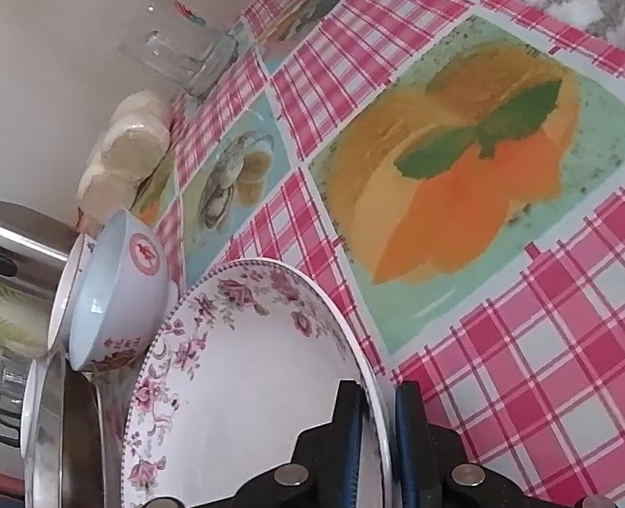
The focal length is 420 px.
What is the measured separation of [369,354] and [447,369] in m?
0.032

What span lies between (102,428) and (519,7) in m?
0.330

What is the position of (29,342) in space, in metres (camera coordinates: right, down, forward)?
(-0.507, 0.143, 0.615)

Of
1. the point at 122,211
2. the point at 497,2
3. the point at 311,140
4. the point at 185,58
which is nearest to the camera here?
the point at 497,2

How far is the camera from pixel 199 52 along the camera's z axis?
0.410 meters

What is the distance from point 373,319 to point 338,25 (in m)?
0.218

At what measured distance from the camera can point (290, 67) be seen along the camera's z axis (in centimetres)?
28.8

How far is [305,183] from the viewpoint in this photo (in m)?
0.209

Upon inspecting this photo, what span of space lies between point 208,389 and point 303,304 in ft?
0.250

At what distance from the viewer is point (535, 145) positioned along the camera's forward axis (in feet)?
0.398

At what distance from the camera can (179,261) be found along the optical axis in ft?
0.984

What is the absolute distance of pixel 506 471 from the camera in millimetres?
90

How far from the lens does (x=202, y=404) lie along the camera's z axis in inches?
7.85

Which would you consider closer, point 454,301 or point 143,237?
point 454,301

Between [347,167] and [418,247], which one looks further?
[347,167]

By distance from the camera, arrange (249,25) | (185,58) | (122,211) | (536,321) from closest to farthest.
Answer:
(536,321)
(122,211)
(185,58)
(249,25)

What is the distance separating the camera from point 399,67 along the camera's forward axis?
191 mm

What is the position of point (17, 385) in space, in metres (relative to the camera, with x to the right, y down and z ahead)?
(-0.616, 0.249, 0.680)

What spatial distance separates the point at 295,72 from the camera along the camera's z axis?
0.278 metres

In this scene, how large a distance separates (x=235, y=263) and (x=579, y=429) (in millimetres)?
147

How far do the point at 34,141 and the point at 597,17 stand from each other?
2.474 feet

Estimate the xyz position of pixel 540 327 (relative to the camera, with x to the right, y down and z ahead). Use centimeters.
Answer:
(6.1, 1.9, 10.0)

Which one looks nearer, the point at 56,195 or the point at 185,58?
the point at 185,58
